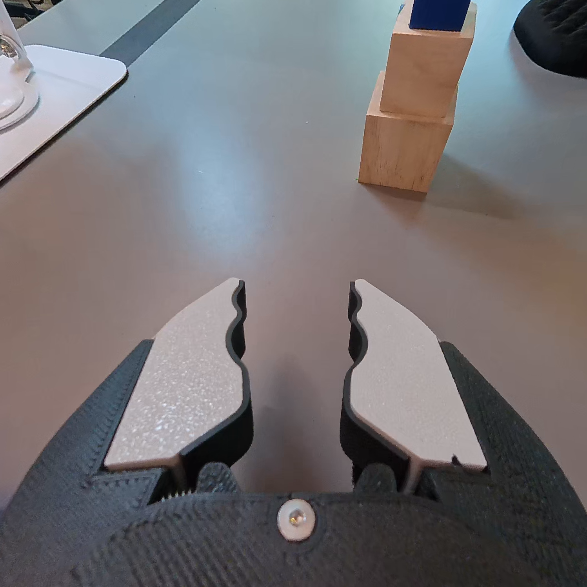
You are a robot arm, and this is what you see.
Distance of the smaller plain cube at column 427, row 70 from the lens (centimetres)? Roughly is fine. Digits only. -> 17
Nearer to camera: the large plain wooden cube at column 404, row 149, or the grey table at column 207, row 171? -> large plain wooden cube
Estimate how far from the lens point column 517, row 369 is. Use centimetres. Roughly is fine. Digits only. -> 16
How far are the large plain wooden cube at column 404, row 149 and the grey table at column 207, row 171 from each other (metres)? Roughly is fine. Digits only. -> 0.15
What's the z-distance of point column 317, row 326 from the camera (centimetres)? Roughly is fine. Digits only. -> 18
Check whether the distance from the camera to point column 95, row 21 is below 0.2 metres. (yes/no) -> no
